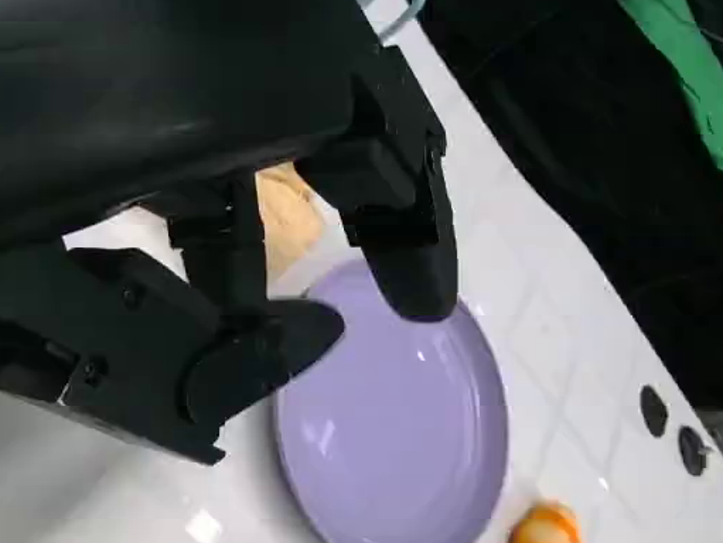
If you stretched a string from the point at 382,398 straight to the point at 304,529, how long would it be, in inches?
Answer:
3.8 in.
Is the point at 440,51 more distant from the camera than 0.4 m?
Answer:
Yes.
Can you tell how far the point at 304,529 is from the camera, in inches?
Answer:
12.2 in.
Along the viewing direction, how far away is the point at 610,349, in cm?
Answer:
60.4 cm.
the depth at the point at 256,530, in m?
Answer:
0.291 m.
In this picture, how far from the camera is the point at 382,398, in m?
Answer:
0.370 m.
